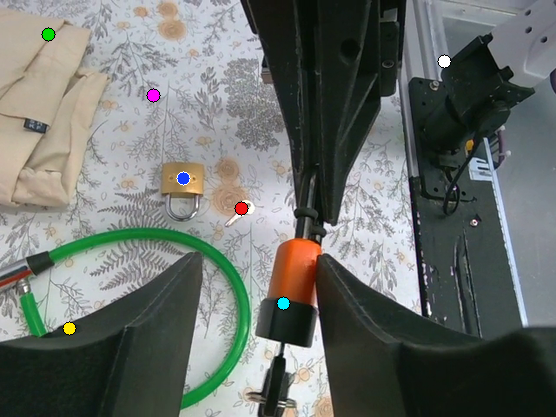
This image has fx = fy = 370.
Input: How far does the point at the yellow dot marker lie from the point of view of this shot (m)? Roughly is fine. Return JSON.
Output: {"value_m": 0.07}
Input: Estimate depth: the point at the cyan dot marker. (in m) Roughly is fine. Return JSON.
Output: {"value_m": 0.14}
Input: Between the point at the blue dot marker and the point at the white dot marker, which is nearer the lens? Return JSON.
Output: {"value": "point at the blue dot marker"}
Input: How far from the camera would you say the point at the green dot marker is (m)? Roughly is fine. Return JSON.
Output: {"value_m": 0.44}
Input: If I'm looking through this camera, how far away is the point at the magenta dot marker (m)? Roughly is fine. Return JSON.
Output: {"value_m": 0.49}
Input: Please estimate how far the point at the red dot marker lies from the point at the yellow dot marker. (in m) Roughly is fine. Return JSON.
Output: {"value_m": 0.38}
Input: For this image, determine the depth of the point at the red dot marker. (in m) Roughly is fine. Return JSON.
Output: {"value_m": 0.45}
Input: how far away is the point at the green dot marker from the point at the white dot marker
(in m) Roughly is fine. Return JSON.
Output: {"value_m": 0.57}
